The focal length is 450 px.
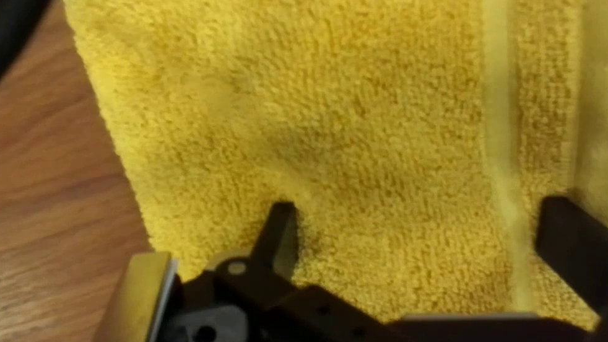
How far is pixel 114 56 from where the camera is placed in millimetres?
158

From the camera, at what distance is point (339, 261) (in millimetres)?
171

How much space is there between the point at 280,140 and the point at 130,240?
0.075 meters

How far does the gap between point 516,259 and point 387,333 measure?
102mm

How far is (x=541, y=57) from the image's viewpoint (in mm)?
141

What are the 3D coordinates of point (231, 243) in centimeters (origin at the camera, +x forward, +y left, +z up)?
(17.2, 2.7, -2.7)

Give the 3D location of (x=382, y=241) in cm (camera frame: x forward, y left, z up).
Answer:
(16.6, -2.9, -2.6)

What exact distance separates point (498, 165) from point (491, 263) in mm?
37

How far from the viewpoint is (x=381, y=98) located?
0.150m

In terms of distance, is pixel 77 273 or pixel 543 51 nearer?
pixel 543 51

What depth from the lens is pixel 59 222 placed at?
7.26 inches

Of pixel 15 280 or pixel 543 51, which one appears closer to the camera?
pixel 543 51

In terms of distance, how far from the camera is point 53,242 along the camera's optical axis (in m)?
0.187

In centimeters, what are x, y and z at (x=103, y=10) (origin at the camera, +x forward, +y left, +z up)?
(15.3, 6.5, 5.2)

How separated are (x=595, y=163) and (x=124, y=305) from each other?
14.7cm

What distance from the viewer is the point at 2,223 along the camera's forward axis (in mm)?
186

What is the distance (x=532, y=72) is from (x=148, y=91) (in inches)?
5.07

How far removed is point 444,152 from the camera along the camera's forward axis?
154mm

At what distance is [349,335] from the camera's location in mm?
83

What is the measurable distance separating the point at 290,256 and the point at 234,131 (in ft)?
0.155
